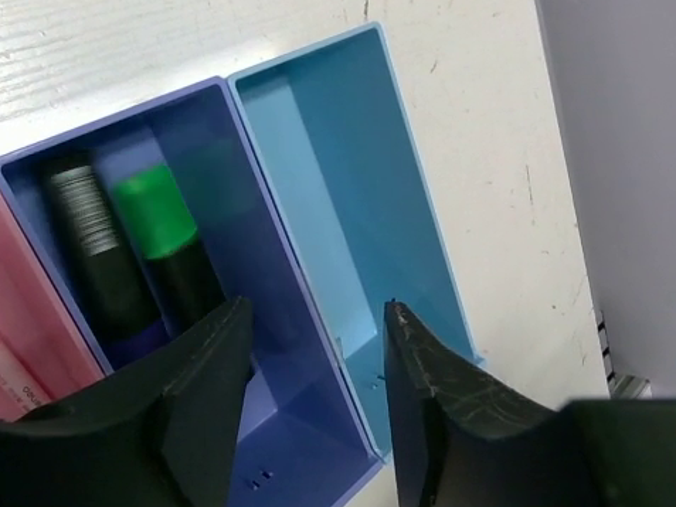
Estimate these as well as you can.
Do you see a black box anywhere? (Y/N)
N
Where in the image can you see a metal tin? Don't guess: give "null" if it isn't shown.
null
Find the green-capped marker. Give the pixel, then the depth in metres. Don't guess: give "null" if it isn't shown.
(159, 224), 0.221 m
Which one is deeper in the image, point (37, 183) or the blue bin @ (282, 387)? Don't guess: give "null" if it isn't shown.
blue bin @ (282, 387)
